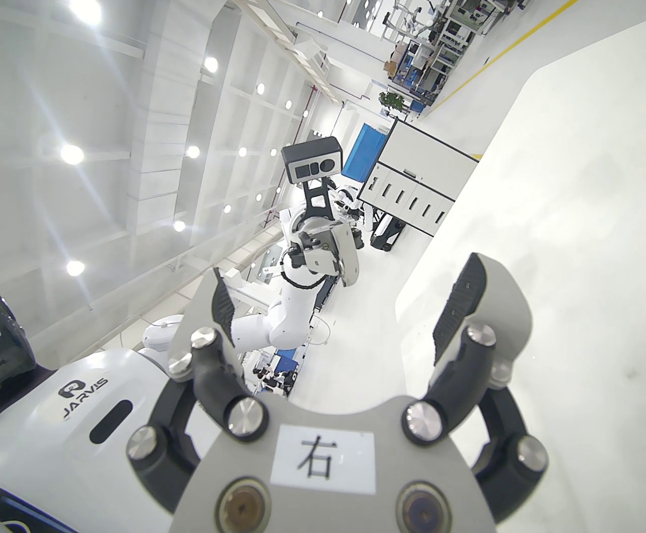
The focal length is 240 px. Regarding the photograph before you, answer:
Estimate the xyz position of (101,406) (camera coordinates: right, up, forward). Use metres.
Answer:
(-0.343, -0.229, 0.326)

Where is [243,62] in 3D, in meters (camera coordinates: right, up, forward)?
(-1.396, 3.208, 3.786)

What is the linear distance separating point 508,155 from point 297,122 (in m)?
6.535

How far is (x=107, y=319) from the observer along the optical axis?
369.2 centimetres

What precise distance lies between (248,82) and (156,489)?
5.303m

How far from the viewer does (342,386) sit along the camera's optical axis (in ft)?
9.312

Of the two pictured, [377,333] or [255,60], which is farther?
[255,60]

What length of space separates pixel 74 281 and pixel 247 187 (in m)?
3.534

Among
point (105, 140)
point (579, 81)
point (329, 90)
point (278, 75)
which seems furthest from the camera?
point (329, 90)

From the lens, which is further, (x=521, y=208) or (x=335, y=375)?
(x=335, y=375)

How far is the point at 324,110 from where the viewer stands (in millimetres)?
5895

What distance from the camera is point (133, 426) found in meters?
0.344

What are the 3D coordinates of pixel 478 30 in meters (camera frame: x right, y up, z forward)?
(2.505, 3.749, 3.673)

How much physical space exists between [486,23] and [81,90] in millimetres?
5569

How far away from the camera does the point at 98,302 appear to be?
11.224ft

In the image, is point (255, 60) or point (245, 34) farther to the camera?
point (255, 60)

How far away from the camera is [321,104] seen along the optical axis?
5865 mm

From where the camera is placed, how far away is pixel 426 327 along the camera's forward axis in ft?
1.454

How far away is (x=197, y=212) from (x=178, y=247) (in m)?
0.761

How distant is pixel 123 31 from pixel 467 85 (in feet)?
14.774

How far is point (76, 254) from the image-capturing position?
9.517 feet

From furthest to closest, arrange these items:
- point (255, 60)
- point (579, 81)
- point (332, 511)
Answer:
1. point (255, 60)
2. point (579, 81)
3. point (332, 511)

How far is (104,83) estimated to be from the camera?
90.46 inches
